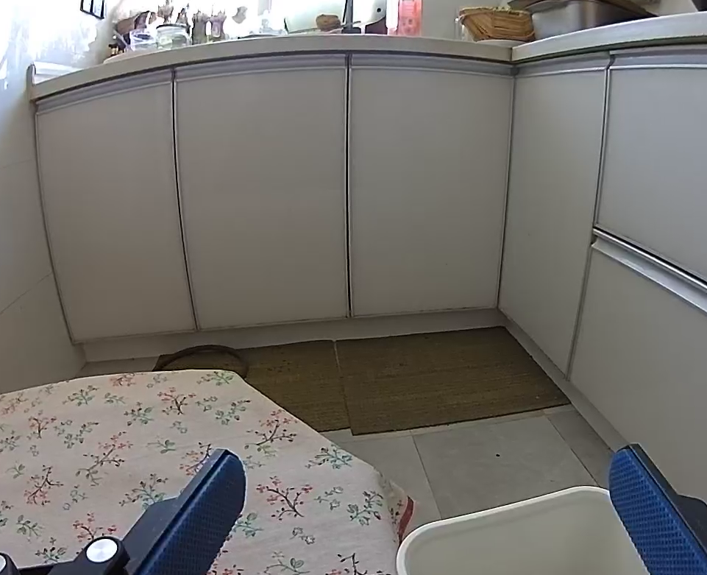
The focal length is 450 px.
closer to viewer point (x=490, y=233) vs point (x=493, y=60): Point (x=493, y=60)
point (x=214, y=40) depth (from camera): 137.6cm
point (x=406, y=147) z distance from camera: 100.9cm
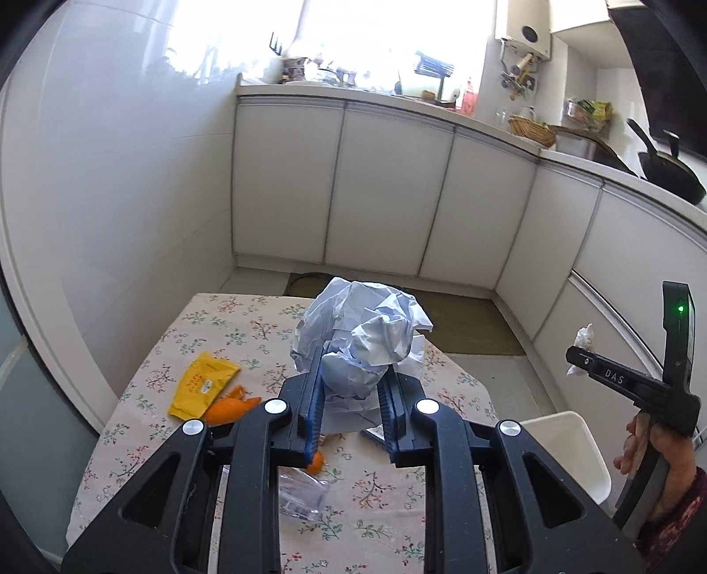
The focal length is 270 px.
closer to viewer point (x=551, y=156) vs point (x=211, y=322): Point (x=211, y=322)
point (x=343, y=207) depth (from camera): 97.1cm
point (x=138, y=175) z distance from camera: 40.6cm
